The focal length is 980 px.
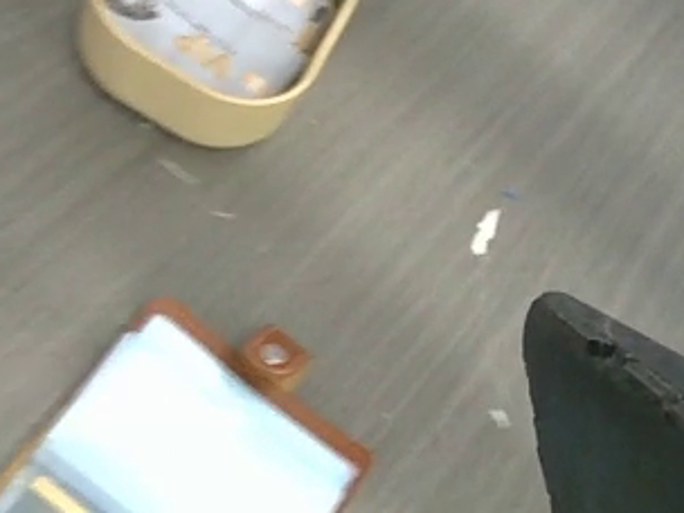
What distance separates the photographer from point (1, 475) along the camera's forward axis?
0.323m

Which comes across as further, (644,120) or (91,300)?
(644,120)

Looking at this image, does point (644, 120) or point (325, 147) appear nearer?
point (325, 147)

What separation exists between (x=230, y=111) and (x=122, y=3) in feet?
0.258

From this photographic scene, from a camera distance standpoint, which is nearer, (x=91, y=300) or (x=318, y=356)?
(x=91, y=300)

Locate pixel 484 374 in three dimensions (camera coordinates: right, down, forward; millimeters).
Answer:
(60, 50, 428)

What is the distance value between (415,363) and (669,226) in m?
0.184

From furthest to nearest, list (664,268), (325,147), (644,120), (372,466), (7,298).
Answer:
(644,120)
(664,268)
(325,147)
(372,466)
(7,298)

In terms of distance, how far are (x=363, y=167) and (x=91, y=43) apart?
5.37 inches

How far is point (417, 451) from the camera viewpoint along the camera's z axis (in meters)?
0.397

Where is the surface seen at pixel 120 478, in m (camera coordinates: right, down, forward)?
(-0.076, 0.075, 0.331)

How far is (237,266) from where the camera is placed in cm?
40.0

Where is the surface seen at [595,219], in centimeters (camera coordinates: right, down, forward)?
(12.5, -1.9, 49.9)

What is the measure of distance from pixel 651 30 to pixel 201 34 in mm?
302

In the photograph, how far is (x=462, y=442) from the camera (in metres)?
0.408

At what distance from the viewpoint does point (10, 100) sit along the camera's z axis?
1.273 feet

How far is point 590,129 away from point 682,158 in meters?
0.060

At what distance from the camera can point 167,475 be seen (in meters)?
0.337

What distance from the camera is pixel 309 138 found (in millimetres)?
446

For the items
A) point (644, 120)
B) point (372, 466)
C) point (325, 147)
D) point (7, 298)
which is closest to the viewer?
point (7, 298)

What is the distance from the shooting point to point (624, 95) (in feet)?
1.817

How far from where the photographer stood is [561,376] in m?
0.135

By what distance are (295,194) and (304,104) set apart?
0.050 metres
